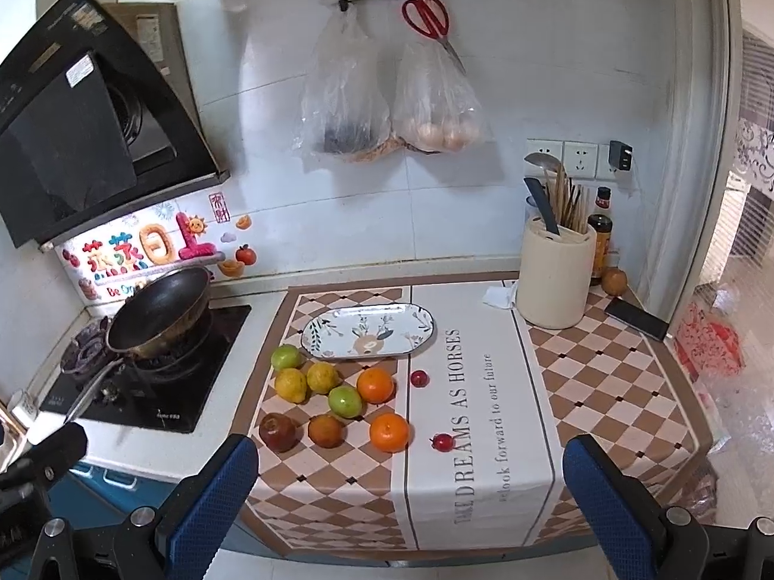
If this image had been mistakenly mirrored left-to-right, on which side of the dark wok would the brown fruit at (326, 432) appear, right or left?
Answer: left
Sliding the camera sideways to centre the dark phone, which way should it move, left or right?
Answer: right
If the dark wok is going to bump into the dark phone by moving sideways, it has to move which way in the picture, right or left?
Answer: right
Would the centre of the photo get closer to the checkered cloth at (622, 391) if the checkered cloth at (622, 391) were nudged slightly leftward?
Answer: yes
